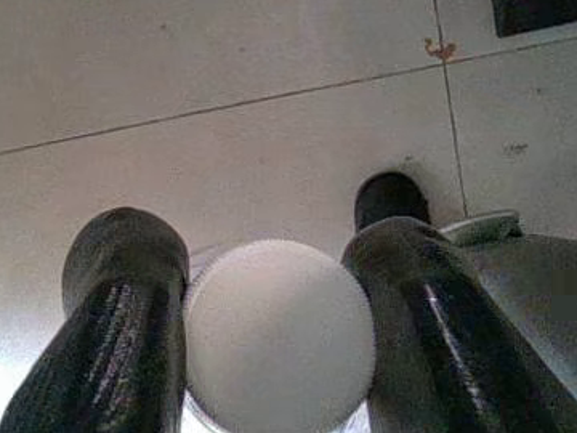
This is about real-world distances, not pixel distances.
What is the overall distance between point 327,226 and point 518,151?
191mm

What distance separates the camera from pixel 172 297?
8.0cm

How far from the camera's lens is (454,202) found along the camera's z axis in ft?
2.111

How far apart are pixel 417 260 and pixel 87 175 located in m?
0.623

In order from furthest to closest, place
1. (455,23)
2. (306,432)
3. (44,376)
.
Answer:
(455,23) → (306,432) → (44,376)

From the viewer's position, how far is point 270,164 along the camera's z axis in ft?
2.128

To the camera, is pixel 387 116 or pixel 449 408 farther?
pixel 387 116

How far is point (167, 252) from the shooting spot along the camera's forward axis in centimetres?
8.8

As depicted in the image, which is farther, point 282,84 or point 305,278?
point 282,84

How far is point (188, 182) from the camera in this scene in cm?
65.6

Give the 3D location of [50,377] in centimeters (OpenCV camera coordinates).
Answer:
(-2.4, 1.6, 6.2)

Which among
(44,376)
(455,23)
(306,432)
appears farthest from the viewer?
(455,23)

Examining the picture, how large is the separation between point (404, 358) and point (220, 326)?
0.023 meters

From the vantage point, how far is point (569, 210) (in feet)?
2.097

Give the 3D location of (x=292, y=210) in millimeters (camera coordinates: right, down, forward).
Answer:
(3, -6, 653)

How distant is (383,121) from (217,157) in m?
0.166

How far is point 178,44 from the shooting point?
2.097 feet

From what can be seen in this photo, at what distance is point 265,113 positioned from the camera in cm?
64.2

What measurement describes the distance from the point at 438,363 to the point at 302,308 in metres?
0.022

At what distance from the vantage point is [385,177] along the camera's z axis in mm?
634

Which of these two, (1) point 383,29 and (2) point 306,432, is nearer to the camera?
(2) point 306,432

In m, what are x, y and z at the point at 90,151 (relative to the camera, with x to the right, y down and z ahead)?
(-0.206, -0.068, 0.660)

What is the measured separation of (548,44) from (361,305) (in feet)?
1.987
